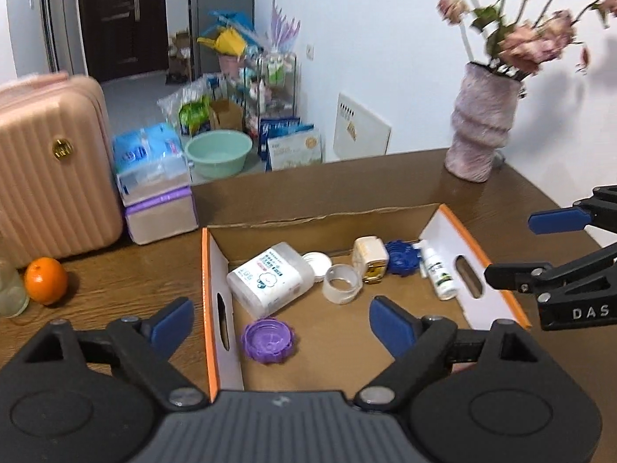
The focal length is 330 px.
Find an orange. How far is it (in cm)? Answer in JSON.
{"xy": [46, 281], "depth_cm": 33.1}
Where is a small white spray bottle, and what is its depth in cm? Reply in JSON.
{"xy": [438, 275], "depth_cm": 38.3}
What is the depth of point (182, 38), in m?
3.285
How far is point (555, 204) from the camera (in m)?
0.572
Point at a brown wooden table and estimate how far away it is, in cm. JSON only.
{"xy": [118, 283], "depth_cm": 38.9}
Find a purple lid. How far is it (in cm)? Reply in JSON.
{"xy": [269, 341], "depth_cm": 32.2}
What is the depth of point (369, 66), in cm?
121.2
